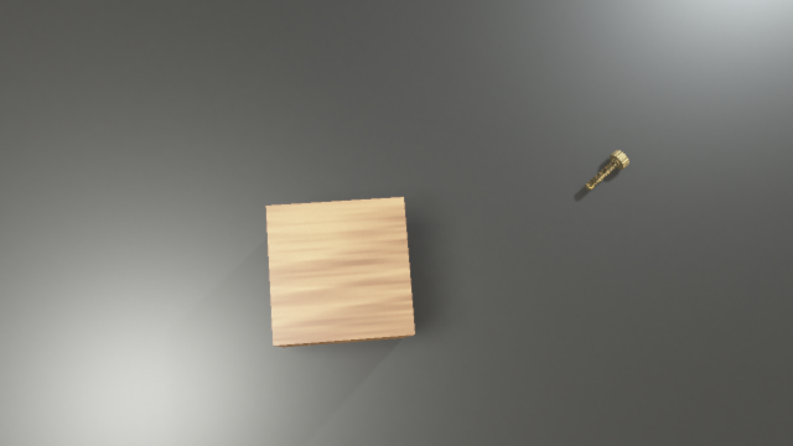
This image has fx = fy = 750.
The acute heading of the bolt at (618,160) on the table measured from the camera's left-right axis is 41 degrees.
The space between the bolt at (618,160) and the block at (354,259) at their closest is 7.3 cm.
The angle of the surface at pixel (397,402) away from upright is 90 degrees.
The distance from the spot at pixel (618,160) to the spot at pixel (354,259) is 11.4 cm.
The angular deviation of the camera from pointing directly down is 11 degrees.
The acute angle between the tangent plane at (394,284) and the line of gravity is 90 degrees.
